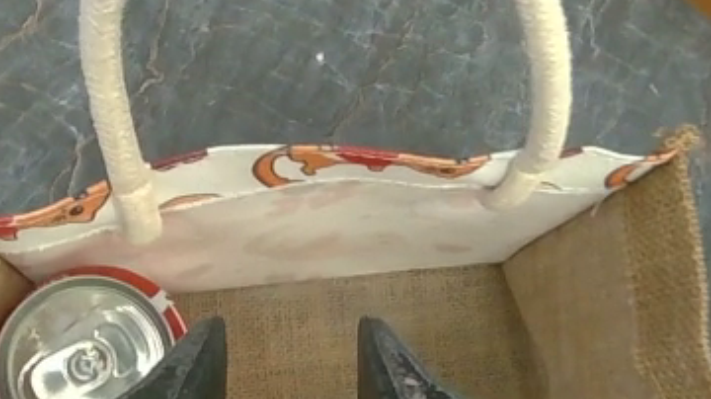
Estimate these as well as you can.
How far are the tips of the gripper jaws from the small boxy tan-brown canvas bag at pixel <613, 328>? 147 millimeters
